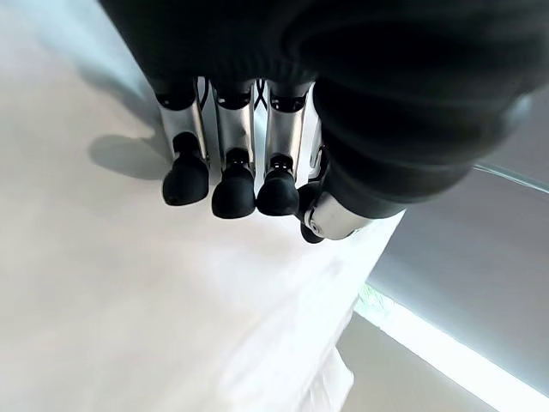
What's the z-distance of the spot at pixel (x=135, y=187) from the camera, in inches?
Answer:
About 5.0 inches
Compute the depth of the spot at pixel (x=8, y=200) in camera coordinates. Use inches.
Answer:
About 3.7 inches
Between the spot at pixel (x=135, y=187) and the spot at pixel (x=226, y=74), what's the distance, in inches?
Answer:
About 3.0 inches
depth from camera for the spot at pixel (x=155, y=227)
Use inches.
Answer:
About 5.6 inches
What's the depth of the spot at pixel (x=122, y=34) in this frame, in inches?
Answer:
About 2.6 inches
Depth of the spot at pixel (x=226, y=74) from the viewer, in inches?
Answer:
About 3.1 inches
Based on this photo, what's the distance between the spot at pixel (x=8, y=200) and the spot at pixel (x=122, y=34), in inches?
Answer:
About 2.9 inches
